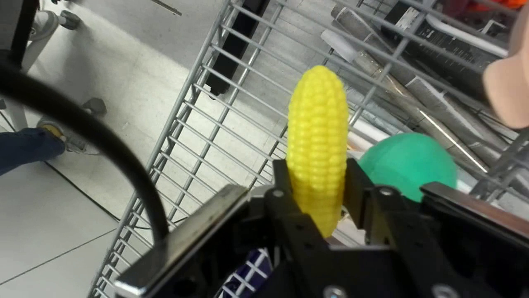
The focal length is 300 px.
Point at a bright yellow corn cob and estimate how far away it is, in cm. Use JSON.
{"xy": [316, 148], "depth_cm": 15.1}
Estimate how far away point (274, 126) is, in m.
1.035
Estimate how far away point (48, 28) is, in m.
1.164
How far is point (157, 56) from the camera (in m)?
1.136
